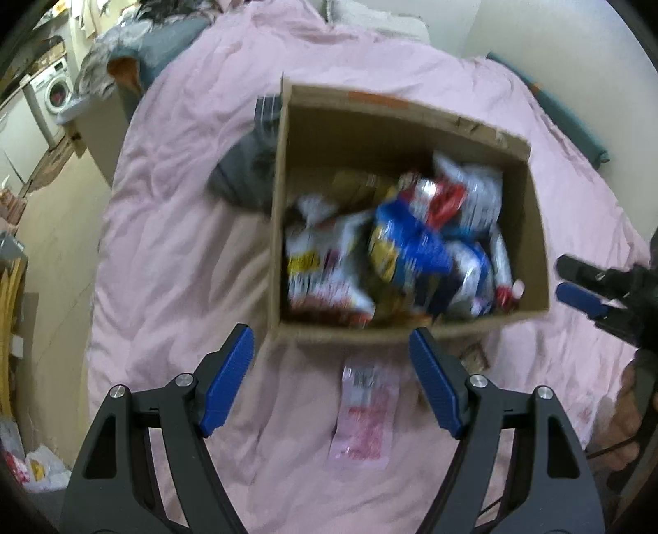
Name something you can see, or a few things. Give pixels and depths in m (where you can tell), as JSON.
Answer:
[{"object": "washing machine", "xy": [53, 87]}, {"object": "blue bag", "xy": [415, 242], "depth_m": 0.181}, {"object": "open cardboard box", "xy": [535, 230], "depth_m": 0.216}, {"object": "pink bed cover", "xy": [180, 246], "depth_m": 0.250}, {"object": "grey cloth", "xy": [242, 168], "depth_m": 0.278}, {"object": "pink packet", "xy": [366, 415], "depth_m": 0.201}]

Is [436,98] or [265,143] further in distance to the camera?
[436,98]

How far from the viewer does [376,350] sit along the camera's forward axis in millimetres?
233

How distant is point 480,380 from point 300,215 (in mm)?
193

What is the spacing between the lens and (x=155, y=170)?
27.9 cm

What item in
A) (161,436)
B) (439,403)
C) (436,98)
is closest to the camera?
(439,403)

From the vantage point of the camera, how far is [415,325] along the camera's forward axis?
20.3cm

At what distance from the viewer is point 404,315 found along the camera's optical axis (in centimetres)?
20.6

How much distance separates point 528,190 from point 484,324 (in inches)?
6.90

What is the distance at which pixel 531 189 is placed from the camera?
21.5 centimetres

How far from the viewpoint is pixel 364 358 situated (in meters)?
0.228

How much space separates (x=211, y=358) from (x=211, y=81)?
481 mm

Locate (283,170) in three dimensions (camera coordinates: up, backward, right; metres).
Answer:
(0.070, -0.181, -0.035)

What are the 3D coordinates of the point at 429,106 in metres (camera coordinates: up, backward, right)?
(0.256, -0.333, 0.161)

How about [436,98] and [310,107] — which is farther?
[436,98]

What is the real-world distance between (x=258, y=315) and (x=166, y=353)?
0.326 feet

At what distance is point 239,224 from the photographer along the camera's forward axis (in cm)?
27.7

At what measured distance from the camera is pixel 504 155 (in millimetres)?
218
